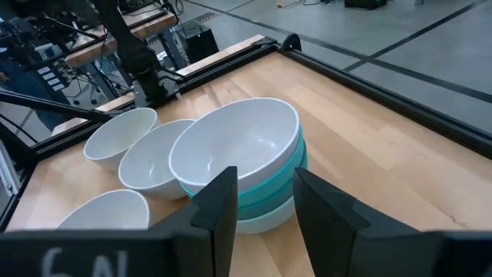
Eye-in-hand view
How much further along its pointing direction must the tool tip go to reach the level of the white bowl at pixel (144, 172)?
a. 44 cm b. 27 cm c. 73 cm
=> b.
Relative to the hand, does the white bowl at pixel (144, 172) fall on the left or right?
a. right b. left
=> b.
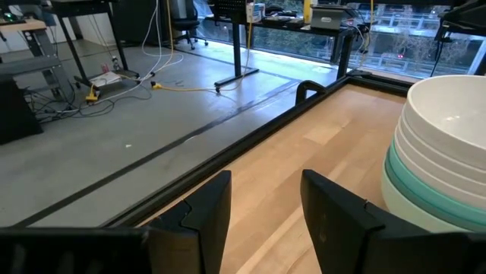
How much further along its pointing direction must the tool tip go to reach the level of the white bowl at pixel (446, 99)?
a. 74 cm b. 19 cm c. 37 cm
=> b.
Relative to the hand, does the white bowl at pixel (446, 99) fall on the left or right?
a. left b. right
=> b.
